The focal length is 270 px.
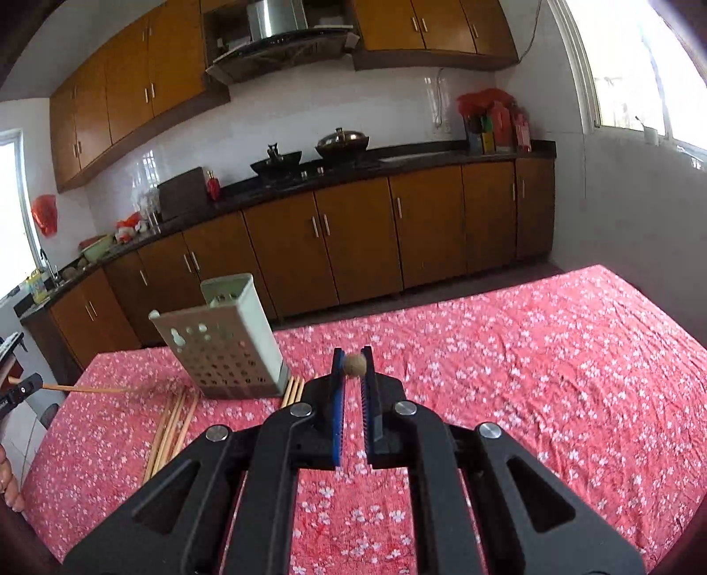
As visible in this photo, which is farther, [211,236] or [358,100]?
[358,100]

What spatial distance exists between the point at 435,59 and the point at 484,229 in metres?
1.169

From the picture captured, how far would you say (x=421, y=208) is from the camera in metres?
1.332

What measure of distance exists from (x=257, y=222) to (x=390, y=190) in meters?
0.673

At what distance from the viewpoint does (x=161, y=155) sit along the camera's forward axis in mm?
1459

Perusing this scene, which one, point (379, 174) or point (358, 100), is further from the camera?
point (358, 100)

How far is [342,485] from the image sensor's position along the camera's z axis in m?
0.195

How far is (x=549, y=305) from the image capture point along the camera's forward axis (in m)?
0.348

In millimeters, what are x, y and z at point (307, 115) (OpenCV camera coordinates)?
(-297, -1118, 1509)

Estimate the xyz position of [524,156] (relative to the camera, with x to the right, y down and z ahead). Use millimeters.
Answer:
(995, -760, 1220)

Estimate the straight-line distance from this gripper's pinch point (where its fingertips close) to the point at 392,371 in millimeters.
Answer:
198

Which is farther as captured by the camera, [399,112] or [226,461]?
[399,112]

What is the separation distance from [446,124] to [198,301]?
6.603 feet

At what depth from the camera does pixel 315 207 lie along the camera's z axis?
4.171 feet

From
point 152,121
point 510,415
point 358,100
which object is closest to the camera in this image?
point 510,415

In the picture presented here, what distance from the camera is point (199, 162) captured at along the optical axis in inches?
60.69

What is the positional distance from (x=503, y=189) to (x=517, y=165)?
18.0 cm

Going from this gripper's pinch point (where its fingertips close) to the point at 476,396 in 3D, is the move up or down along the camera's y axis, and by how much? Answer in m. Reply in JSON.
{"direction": "down", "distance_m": 0.079}

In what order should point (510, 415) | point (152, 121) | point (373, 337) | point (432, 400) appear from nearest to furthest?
point (510, 415)
point (432, 400)
point (373, 337)
point (152, 121)

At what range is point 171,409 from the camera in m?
0.293

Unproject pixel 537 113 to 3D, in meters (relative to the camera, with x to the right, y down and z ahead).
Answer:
(1.216, -1.139, 1.205)

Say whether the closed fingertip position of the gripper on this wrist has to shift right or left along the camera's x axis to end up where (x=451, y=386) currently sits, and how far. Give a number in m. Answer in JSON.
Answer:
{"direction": "right", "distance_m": 0.108}

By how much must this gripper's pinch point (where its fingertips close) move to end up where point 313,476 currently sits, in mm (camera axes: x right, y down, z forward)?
(-37, 136, 76)

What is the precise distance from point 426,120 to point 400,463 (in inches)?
79.20

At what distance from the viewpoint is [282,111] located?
1477 mm

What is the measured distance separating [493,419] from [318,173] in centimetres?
140.0

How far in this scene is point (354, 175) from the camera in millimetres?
1223
